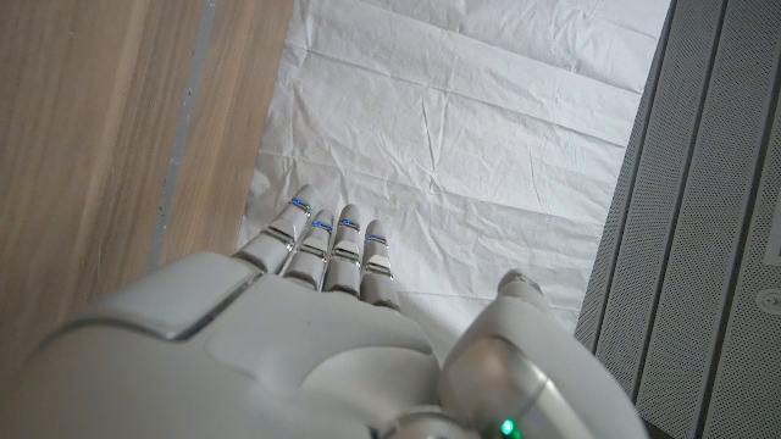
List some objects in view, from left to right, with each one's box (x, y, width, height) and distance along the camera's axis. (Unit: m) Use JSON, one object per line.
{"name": "brown wooden panel", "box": [161, 0, 132, 261], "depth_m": 0.347}
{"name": "grey perforated metal panel", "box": [575, 1, 100, 351], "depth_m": 1.373}
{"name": "grey perforated metal panel", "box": [596, 0, 126, 396], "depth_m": 1.218}

